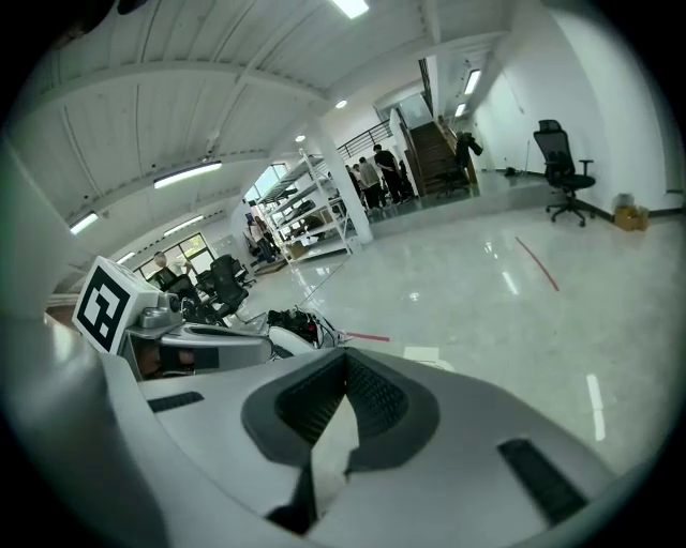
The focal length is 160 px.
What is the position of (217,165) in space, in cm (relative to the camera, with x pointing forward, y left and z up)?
(197.6, 213.7, 176.9)

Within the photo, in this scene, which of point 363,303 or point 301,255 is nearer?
point 363,303

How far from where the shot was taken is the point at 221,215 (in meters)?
4.92

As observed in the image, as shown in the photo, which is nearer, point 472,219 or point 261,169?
point 472,219

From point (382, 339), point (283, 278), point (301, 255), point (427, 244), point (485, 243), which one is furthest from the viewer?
point (301, 255)

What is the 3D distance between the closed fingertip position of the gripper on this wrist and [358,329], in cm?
113.8

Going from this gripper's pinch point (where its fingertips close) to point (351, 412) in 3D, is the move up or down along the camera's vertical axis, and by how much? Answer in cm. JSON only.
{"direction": "down", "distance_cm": 66.4}

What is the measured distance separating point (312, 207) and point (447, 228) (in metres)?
2.46

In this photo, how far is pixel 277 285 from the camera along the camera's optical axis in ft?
10.65

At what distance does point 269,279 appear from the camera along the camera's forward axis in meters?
4.01

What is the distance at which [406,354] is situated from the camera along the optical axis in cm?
43.2

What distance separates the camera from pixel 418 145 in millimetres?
4665

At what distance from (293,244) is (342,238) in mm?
1542

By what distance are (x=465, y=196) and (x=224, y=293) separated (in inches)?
144.45

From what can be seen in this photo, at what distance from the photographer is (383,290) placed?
58.31 inches

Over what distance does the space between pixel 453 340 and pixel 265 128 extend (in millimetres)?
3965

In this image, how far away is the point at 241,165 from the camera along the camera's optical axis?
311.1 cm

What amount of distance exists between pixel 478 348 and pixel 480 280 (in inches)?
23.18

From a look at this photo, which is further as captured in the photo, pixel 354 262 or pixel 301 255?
pixel 301 255

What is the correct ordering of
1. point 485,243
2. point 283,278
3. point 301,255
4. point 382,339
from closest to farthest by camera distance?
point 382,339 → point 485,243 → point 283,278 → point 301,255

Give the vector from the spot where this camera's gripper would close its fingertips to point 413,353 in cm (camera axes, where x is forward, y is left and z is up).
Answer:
(31.9, -20.5, -18.9)

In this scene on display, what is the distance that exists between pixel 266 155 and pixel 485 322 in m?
4.58

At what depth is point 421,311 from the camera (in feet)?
3.42

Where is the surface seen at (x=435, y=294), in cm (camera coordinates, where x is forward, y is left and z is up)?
(112.4, -67.9, -17.7)

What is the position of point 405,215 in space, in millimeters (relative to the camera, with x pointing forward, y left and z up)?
(2608, -1031, 962)

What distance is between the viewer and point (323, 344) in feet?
3.09

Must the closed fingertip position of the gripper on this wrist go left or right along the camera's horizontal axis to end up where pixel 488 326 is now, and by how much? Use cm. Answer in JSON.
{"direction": "right", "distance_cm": 79.2}
